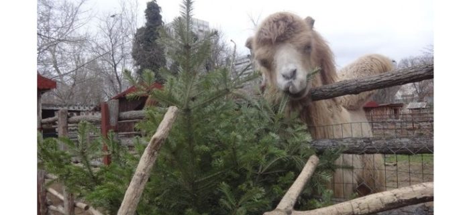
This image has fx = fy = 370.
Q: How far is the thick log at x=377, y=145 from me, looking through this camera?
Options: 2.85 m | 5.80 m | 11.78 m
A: 2.85 m
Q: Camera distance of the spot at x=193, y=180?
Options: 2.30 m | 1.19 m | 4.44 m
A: 2.30 m
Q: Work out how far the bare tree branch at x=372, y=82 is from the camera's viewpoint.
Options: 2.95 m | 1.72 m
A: 2.95 m
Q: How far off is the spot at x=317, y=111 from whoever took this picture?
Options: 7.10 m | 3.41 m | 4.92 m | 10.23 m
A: 3.41 m
